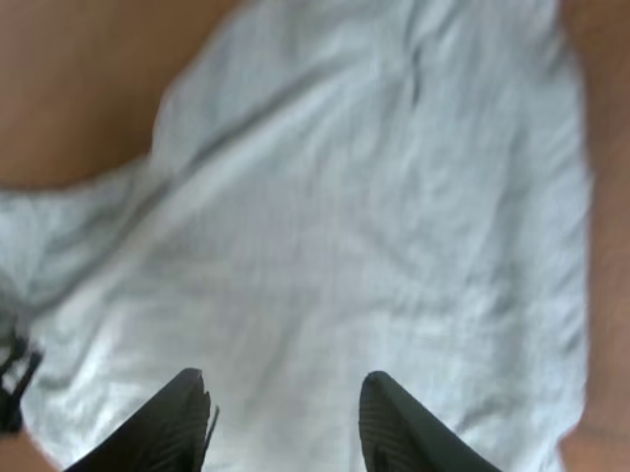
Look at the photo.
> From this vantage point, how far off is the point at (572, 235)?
approx. 7.7 in
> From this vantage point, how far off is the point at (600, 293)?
approx. 7.8 in
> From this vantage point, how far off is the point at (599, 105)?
approx. 6.9 in
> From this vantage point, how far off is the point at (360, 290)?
approx. 10.0 in
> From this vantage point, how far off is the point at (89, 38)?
approx. 11.4 in
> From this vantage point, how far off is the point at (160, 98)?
approx. 10.9 in
